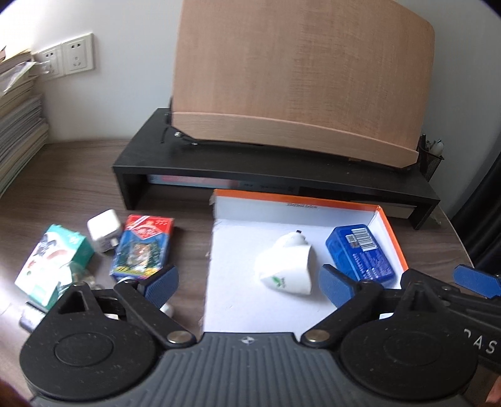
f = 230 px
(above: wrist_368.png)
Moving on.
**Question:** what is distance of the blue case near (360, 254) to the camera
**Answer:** Approximately 251 millimetres

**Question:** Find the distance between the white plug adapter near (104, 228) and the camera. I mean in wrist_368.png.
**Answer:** Approximately 242 millimetres

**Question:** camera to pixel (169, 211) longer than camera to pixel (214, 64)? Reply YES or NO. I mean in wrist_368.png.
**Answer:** YES

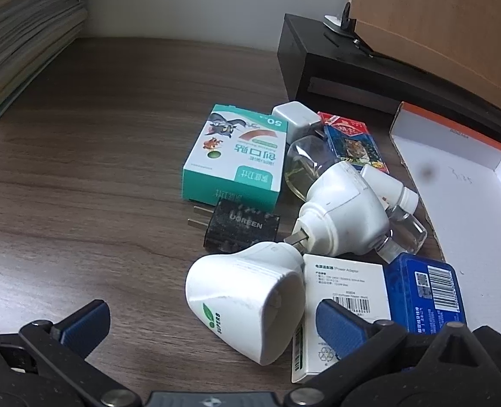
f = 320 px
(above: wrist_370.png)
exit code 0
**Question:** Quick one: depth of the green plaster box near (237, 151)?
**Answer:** Approximately 244 millimetres

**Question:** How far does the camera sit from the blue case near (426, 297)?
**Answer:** Approximately 183 millimetres

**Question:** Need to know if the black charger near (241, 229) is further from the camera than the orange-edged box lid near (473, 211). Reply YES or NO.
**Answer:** NO

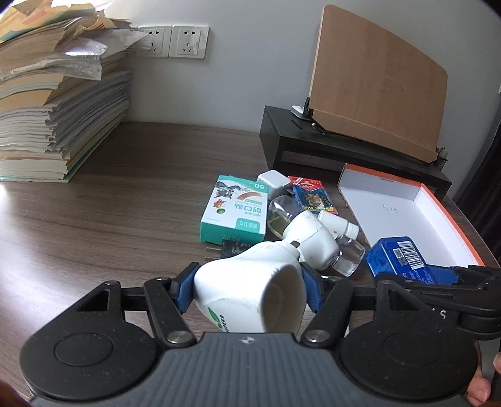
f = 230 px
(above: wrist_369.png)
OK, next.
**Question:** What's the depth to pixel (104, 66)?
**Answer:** Approximately 336 millimetres

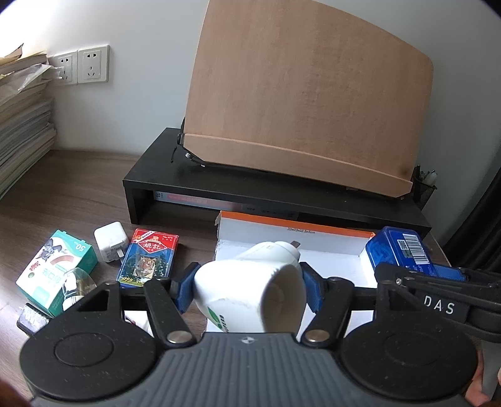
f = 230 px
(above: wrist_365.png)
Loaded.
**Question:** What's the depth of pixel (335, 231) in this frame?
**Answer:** Approximately 312 millimetres

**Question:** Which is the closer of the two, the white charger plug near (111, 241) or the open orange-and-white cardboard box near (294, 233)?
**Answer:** The white charger plug

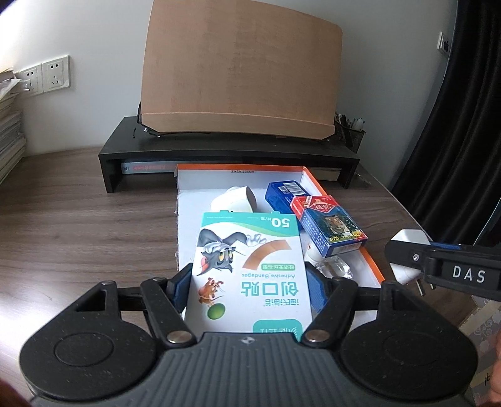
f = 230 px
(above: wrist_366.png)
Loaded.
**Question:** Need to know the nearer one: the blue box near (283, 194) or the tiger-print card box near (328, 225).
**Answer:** The tiger-print card box

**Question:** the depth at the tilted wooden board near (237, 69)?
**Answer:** Approximately 365 millimetres

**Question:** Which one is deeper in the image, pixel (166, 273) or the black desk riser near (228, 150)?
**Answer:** The black desk riser near (228, 150)

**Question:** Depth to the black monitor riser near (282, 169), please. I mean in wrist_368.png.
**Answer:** Approximately 278 millimetres

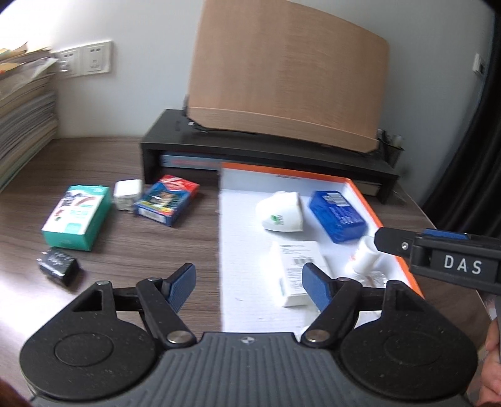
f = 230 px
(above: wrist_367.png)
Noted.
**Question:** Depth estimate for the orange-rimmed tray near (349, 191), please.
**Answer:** Approximately 390 millimetres

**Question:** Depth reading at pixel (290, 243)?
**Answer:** Approximately 277 millimetres

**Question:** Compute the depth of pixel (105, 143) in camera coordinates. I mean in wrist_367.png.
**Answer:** Approximately 464 millimetres

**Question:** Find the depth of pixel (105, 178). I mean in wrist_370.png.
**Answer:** Approximately 242 millimetres

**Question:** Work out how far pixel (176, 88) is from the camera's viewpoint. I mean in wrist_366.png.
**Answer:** Approximately 353 millimetres

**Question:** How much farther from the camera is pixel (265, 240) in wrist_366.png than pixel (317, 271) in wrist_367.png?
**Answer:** 23 millimetres

